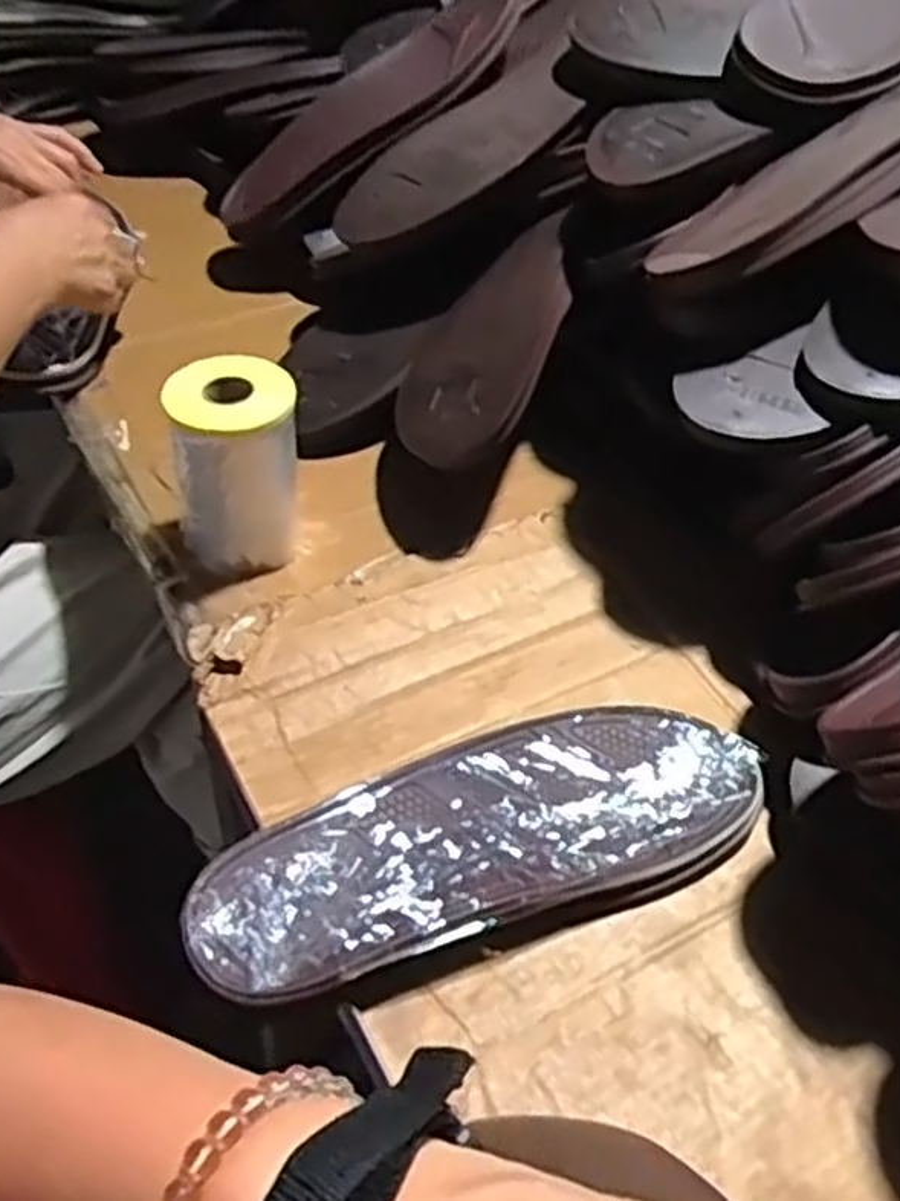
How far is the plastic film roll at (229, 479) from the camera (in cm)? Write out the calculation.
Endpoints: (229, 353), (227, 578)
Actual size ≈ 12.6 cm
Size in the image = sqrt((229 - 227)^2 + (578 - 353)^2) = 225 px
Focal length ≈ 1010 px
Distance from the camera = focal length * actual size / size in the image = 1010 * 12.6 / 225 = 56.6 cm
